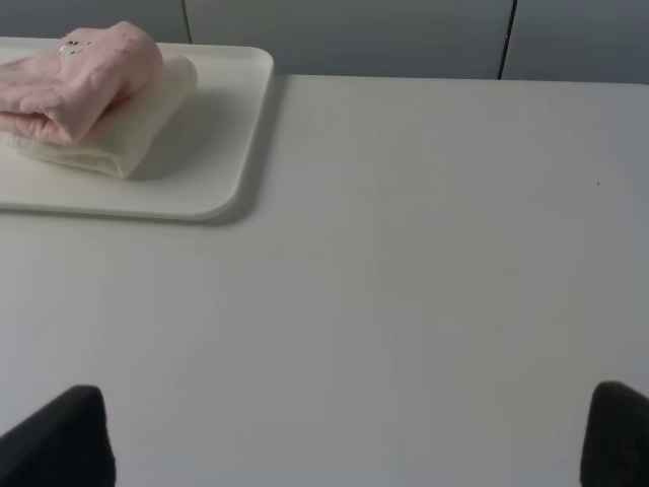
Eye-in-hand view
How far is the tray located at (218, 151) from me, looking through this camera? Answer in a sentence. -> In camera coordinates, the tray located at (218, 151) has a depth of 22.5 inches.
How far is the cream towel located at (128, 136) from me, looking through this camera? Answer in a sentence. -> In camera coordinates, the cream towel located at (128, 136) has a depth of 21.3 inches.
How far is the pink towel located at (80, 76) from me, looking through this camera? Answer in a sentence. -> In camera coordinates, the pink towel located at (80, 76) has a depth of 20.4 inches.
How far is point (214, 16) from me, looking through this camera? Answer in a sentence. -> In camera coordinates, point (214, 16) has a depth of 28.9 inches.
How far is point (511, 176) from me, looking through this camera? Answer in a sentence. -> In camera coordinates, point (511, 176) has a depth of 21.6 inches.
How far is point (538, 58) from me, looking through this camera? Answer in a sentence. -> In camera coordinates, point (538, 58) has a depth of 28.4 inches.
